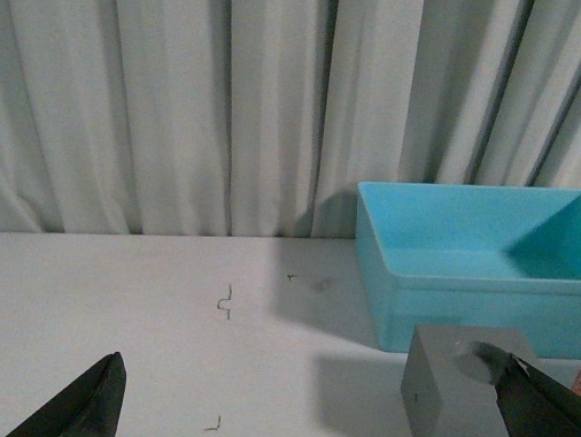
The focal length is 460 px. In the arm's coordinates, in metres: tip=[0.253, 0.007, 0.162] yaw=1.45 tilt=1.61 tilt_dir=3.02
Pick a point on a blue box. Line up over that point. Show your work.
Blue box: pixel (466, 313)
Spot straight below the gripper: below the image
Gap right in the image ≈ 0.199 m
Gap up in the image ≈ 0.286 m
Image right, in the arm's axes = (cos(yaw), sin(yaw)) = (cos(1.45), sin(1.45)) = (0.121, 0.993)
Image up, in the arm's axes = (-sin(yaw), cos(yaw)) = (-0.993, 0.121)
Move = gap right × image right + gap up × image up = 0.199 × (0.121, 0.993) + 0.286 × (-0.993, 0.121) = (-0.260, 0.232) m
Target = tip + move = (0.253, 0.007) + (-0.260, 0.232) = (-0.007, 0.239) m
Distance to move = √((-0.260)² + 0.232²) = 0.348 m
Lined up before moving (within 0.02 m)? 0.348 ≥ 0.02, so no
